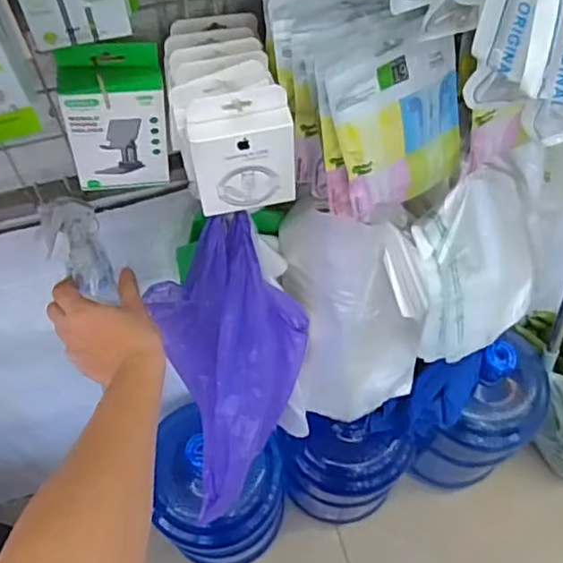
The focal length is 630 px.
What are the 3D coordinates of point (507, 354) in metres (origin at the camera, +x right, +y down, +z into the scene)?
(0.385, 0.123, 1.088)

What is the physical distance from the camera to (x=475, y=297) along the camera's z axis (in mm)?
749

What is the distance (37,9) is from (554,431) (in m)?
1.260

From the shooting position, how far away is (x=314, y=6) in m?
0.443

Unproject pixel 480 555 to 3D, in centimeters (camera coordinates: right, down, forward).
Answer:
(41.5, 57.1, 134.9)

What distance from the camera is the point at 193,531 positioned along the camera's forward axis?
1140mm

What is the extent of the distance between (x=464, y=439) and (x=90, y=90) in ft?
3.194

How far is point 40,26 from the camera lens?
16.08 inches

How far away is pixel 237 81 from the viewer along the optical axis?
1.511 ft

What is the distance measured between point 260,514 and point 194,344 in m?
0.470

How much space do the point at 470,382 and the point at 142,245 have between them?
1.981 ft

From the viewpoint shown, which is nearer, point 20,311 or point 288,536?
point 20,311

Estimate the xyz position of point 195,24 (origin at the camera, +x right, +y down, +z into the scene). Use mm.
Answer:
(-71, -212, 512)

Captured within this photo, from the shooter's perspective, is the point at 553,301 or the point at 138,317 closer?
the point at 138,317

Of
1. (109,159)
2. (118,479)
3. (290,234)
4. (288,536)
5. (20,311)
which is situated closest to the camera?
(118,479)

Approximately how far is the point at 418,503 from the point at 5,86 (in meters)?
1.255

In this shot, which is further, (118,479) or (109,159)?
(109,159)

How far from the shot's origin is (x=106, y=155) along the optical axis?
561 millimetres

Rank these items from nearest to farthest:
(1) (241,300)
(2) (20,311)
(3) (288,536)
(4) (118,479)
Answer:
(4) (118,479)
(1) (241,300)
(2) (20,311)
(3) (288,536)

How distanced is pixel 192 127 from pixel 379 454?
32.85 inches

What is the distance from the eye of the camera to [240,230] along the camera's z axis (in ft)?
2.062

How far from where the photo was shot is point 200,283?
0.664 metres

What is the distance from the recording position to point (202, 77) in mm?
457
